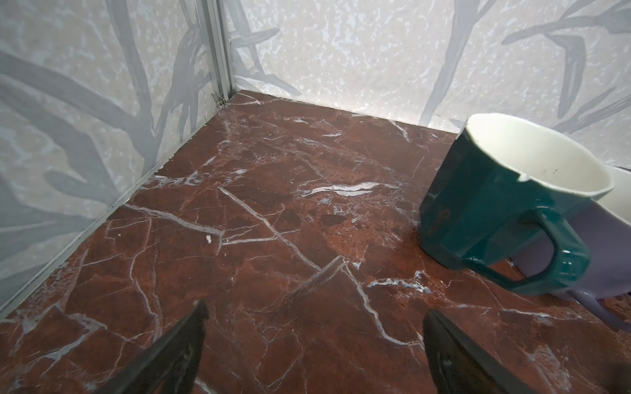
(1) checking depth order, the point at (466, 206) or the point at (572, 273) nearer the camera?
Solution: The point at (572, 273).
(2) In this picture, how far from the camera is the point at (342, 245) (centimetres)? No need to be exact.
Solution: 21 cm.
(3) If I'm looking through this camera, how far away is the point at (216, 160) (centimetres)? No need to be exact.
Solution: 28 cm.
